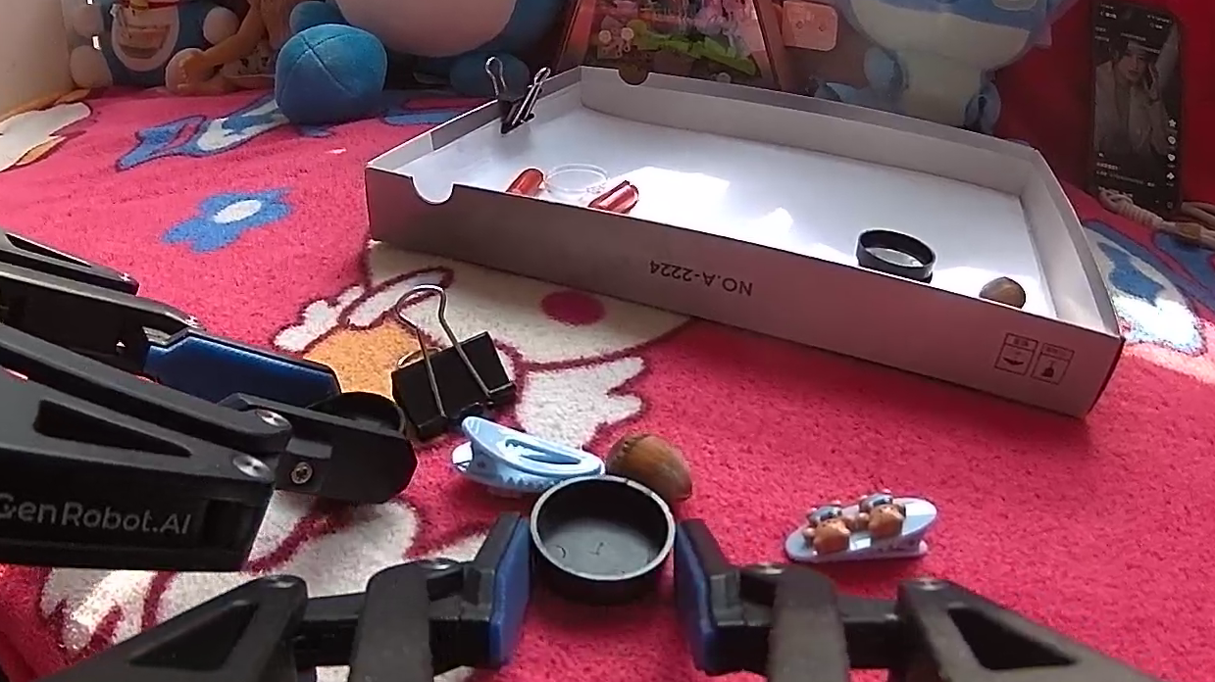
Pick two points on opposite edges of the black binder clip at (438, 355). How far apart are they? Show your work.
True span ≈ 3.3 cm
Edge pixels: (391, 378), (487, 333)
Span in the image = √((487 - 391)² + (378 - 333)²) = 106 px
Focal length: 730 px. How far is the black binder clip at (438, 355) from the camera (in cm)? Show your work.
Distance = focal length × true span / span in the image = 730 × 3.3 / 106 = 22.7 cm
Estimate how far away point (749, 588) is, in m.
0.10
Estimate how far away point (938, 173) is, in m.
0.40
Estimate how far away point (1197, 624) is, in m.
0.14
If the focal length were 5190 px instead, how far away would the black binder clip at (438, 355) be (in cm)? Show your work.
Distance = focal length × true span / span in the image = 5190 × 3.3 / 106 = 161.6 cm
